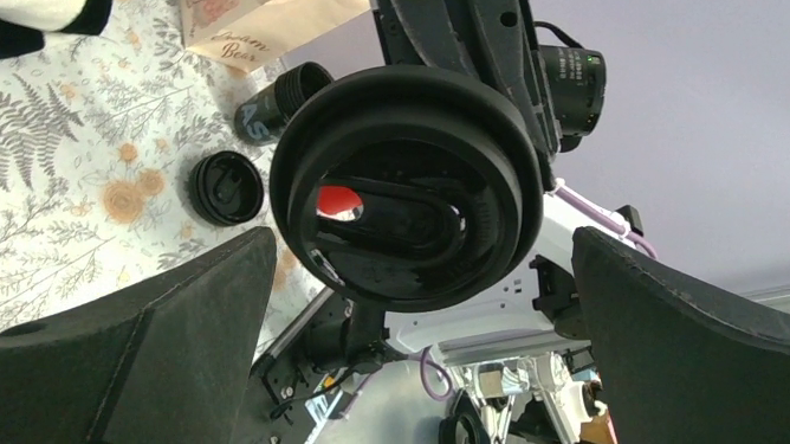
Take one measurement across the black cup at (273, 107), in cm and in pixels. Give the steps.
Actual size ≈ 14.8 cm
Edges: (242, 139), (317, 64)
Apparent size = √((317 − 242)² + (139 − 64)²) = 106 px
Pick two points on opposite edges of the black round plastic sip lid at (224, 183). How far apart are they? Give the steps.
Actual size ≈ 8.8 cm
Edges: (214, 154), (238, 224)
Apparent size = √((238 − 214)² + (224 − 154)²) = 74 px
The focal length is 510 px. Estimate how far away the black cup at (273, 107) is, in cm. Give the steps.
Depth = focal length × actual size ÷ apparent size = 510 × 14.8 ÷ 106 = 71.2 cm
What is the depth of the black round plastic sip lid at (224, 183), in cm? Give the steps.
Depth = focal length × actual size ÷ apparent size = 510 × 8.8 ÷ 74 = 60.6 cm
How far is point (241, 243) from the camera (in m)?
0.126
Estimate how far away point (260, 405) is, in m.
0.590
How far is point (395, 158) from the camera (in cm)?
14.8
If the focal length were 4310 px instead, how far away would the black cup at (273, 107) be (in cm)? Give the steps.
Depth = focal length × actual size ÷ apparent size = 4310 × 14.8 ÷ 106 = 601.8 cm
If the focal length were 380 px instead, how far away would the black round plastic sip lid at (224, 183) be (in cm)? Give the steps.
Depth = focal length × actual size ÷ apparent size = 380 × 8.8 ÷ 74 = 45.2 cm
